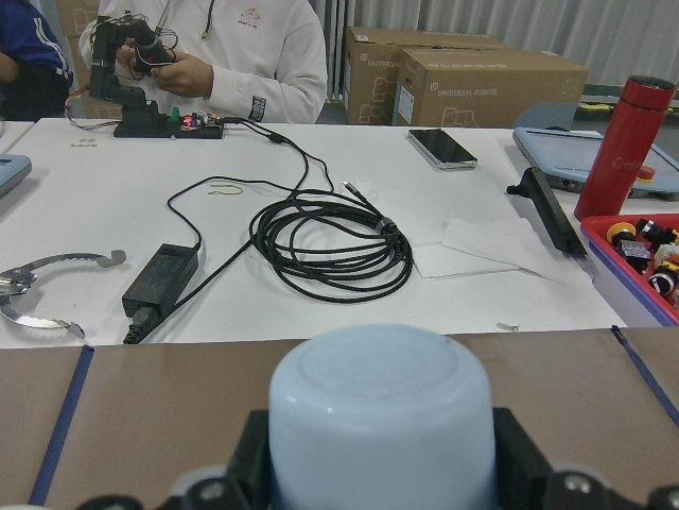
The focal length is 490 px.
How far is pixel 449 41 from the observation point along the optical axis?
281.5 centimetres

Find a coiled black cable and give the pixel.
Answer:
(334, 239)

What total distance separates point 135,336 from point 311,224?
301 millimetres

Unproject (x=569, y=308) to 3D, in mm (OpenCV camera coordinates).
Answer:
(285, 67, 617)

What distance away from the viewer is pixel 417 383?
12.7cm

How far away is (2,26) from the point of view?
1142 mm

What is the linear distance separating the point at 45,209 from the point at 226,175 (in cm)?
27.2

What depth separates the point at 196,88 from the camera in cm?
109.1

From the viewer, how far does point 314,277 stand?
619 millimetres

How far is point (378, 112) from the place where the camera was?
114.11 inches

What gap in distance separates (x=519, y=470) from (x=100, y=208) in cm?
73.1

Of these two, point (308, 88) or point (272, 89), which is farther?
point (308, 88)

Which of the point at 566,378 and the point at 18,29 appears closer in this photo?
the point at 566,378

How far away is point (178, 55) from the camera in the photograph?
1.061m

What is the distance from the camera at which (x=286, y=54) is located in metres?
1.222

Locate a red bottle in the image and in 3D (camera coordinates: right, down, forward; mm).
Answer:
[626,143], at (404, -157, 698)

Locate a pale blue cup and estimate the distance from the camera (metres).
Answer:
(382, 408), 0.116 metres

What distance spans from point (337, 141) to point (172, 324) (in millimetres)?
553

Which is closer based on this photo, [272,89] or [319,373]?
[319,373]

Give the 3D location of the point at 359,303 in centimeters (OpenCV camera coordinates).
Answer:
(2.1, 5.9, 59.8)
